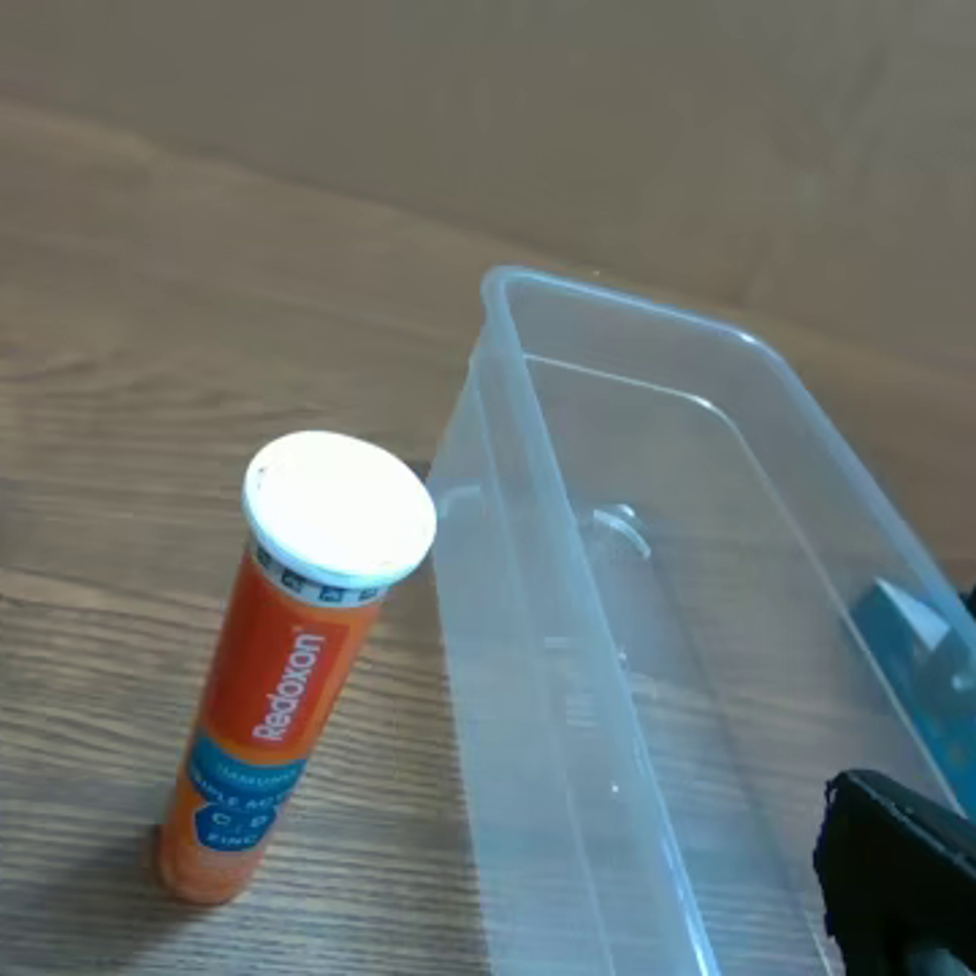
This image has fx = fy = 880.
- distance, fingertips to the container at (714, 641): 305 millimeters
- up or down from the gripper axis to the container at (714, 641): down
